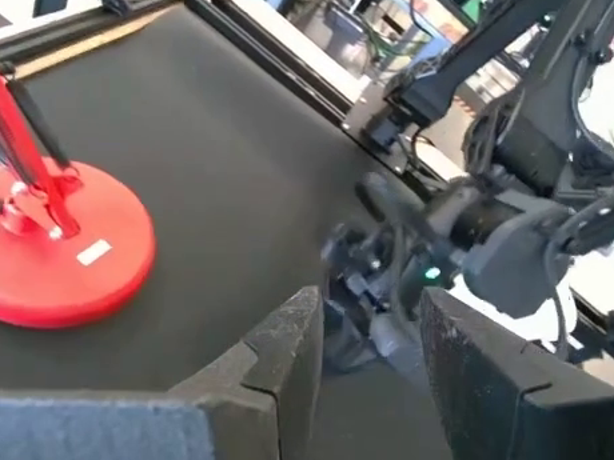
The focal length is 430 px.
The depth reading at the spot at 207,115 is five hundred fifty-five millimetres.
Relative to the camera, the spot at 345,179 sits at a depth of six hundred thirty-six millimetres.
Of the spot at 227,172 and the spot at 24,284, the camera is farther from the spot at 227,172.
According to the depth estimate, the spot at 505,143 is three hundred ten millimetres from the camera.
